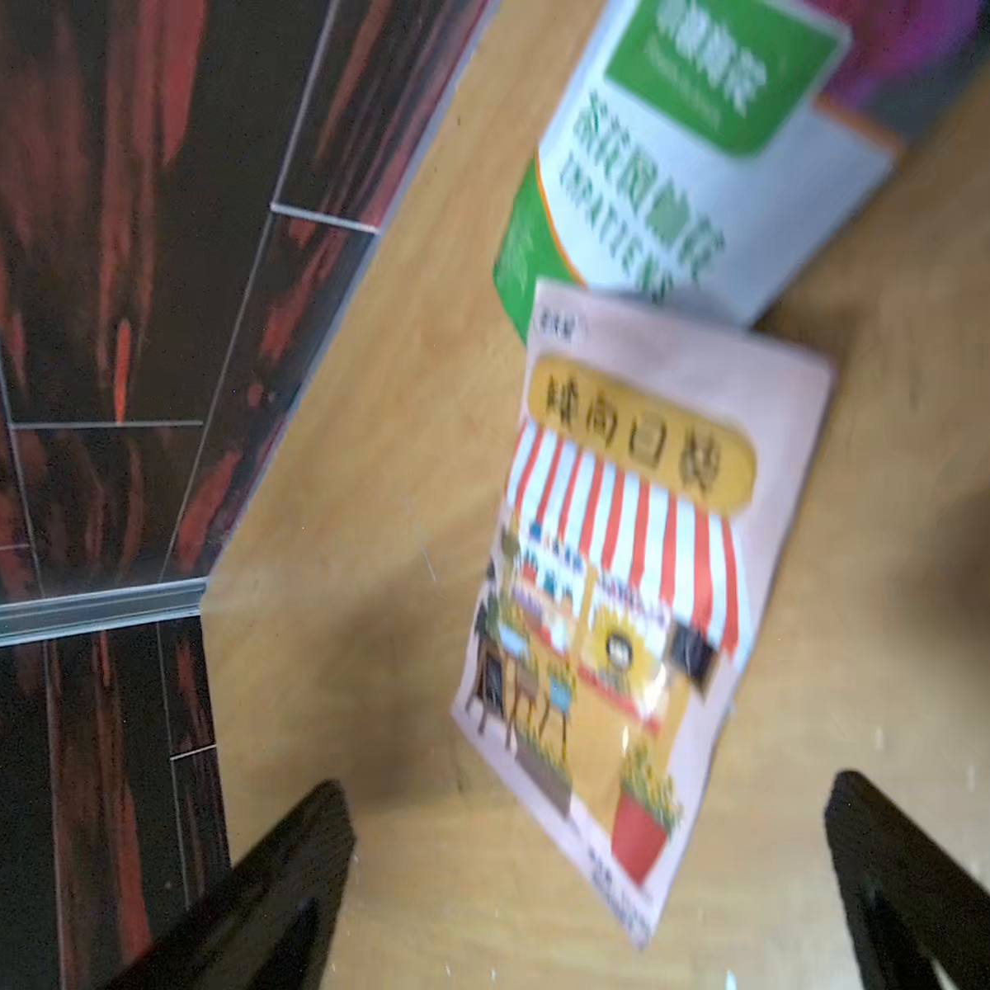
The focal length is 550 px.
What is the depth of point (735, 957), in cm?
15.0
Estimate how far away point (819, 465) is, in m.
0.128
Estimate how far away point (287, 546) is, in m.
0.443
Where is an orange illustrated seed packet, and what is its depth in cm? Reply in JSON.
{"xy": [630, 582], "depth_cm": 16.5}
